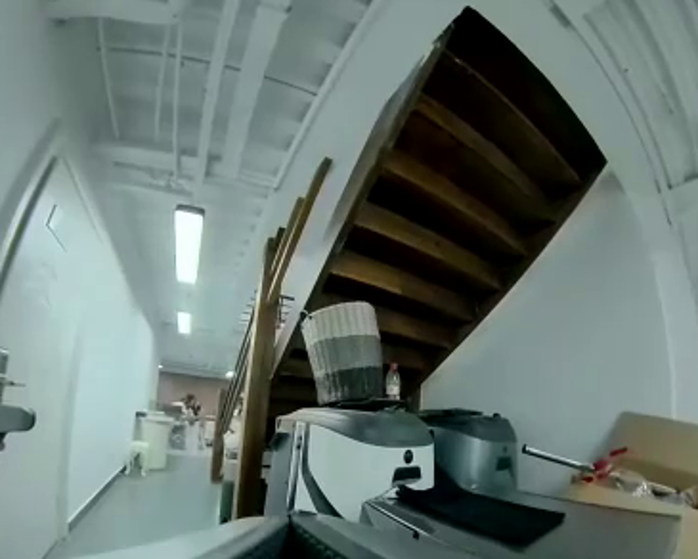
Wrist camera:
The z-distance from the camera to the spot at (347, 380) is 1.18 metres.
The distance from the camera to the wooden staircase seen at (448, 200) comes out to 1.51 metres.
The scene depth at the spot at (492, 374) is 1.87 metres.
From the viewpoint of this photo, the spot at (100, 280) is 1.69 metres away.
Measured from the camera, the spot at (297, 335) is 1.68 metres away.
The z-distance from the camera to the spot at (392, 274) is 1.74 metres.
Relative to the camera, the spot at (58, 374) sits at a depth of 1.07 metres.
